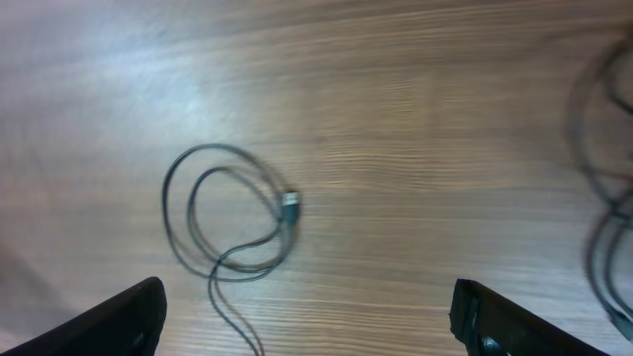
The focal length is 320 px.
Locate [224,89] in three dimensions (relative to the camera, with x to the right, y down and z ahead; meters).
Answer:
(-0.083, -0.082, 0.299)

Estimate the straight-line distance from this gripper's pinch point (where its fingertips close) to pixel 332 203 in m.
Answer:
0.21

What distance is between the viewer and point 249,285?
0.35 m

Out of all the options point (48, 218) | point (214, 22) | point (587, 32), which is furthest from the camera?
point (48, 218)

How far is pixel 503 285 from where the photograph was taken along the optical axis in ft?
0.95

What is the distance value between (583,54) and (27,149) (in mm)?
552

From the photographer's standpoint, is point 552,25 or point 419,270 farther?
point 419,270

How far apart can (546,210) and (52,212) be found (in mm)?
528

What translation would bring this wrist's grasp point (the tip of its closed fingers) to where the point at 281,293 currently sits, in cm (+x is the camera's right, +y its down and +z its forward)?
(-3.4, 9.1, 25.2)

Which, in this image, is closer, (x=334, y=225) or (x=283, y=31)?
(x=283, y=31)

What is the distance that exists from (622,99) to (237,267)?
1.199 feet

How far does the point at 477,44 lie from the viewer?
245mm

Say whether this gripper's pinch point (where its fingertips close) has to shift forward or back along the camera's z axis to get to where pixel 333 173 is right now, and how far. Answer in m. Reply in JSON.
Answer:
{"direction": "forward", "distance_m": 0.203}

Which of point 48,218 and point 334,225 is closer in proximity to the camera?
point 334,225

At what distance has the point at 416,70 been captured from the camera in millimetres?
259

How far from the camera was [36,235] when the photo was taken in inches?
16.00

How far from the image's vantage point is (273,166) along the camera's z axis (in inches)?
12.16

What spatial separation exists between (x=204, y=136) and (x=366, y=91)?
0.16 meters

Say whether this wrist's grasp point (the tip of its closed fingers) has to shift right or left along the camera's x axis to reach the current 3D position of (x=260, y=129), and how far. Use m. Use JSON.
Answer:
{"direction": "left", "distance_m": 0.049}

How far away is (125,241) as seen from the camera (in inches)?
14.80

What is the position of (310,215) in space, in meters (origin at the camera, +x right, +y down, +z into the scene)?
(-0.003, 0.037, 0.314)

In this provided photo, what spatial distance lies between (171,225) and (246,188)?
10.6 cm

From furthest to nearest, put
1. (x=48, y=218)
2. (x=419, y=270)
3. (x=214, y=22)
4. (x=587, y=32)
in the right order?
(x=48, y=218) > (x=419, y=270) > (x=214, y=22) > (x=587, y=32)

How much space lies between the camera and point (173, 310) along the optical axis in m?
0.39

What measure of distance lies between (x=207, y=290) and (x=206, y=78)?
0.768 feet

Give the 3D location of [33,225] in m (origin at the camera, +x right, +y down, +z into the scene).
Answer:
(-0.355, 0.062, 0.402)

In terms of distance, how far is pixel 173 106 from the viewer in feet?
1.03
